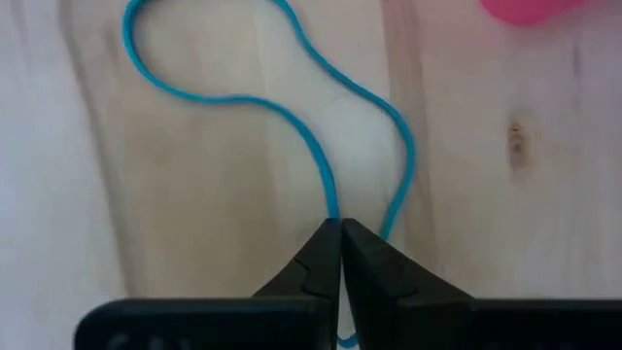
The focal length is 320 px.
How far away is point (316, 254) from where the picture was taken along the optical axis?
0.08 m

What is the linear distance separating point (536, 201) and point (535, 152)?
0.02 meters

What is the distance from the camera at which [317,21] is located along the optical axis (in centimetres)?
9.1

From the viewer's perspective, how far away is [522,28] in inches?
3.91

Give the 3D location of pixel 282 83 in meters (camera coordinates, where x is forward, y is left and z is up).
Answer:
(0.093, 0.009, 0.028)

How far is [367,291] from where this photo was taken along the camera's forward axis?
0.07 meters

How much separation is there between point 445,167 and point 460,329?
6.9 cm

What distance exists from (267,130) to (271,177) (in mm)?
14

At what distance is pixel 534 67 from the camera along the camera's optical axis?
10.1 centimetres

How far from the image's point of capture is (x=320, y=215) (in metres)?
0.10

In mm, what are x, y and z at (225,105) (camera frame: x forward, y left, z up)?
(94, 26, 22)

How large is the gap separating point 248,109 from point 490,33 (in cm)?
7.9

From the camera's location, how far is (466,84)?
0.320 ft

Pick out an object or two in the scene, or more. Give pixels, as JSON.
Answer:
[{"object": "pink bin", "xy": [525, 11]}, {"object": "blue rubber band", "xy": [317, 148]}]

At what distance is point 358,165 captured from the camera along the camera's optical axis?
97 millimetres
